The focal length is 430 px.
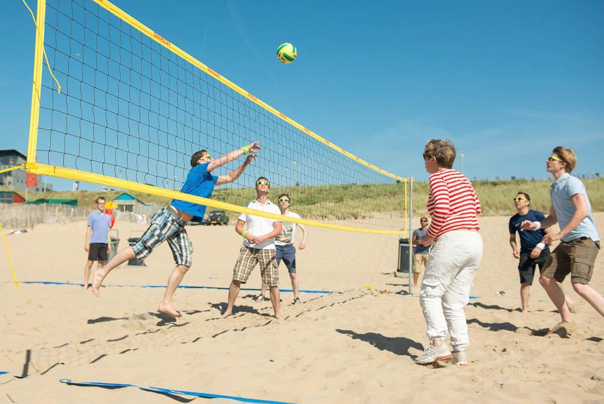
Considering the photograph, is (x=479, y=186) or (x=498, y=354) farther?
(x=479, y=186)

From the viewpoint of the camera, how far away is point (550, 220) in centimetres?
393

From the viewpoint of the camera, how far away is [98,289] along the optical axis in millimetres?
3840

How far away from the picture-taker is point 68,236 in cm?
2008

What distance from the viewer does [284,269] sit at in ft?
39.8

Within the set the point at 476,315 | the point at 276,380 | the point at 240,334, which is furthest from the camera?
the point at 476,315

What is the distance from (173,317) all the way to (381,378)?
105 inches

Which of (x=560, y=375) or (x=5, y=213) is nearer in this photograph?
(x=560, y=375)

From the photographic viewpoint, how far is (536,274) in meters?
10.7

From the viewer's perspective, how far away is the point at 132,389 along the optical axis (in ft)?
7.61

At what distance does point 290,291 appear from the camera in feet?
22.9

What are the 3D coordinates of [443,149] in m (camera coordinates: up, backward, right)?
(0.38, -3.09, 1.01)

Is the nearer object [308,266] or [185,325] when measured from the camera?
[185,325]

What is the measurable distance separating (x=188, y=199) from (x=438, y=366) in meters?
2.11

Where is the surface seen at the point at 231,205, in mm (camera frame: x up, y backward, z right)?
(-27, -3562, -587)

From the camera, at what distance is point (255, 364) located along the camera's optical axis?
9.38 feet

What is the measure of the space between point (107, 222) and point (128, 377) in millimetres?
4477

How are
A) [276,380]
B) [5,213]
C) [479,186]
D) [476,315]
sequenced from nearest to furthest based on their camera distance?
[276,380] < [476,315] < [5,213] < [479,186]

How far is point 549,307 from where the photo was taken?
530cm

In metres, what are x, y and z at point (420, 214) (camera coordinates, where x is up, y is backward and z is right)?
(-0.64, -22.22, 6.09)

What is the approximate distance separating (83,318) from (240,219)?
1877 millimetres

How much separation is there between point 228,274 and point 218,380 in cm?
877

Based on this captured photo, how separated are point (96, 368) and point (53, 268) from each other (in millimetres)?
10046
